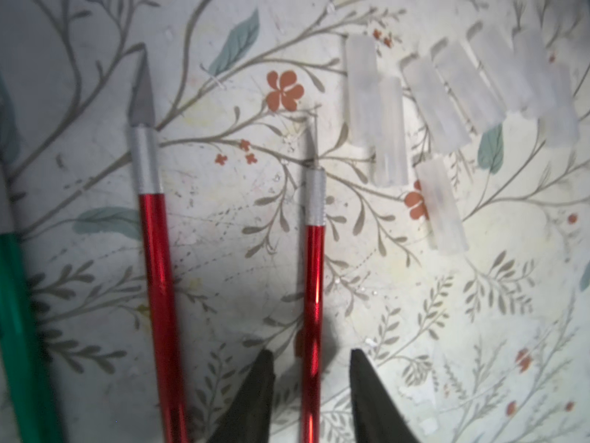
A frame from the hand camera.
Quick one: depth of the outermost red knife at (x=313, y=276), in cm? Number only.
9.5
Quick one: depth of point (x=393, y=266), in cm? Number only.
10.9
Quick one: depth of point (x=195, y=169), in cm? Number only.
9.1
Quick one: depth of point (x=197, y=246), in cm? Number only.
9.2
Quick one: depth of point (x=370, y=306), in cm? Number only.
10.7
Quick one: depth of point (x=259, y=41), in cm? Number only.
9.4
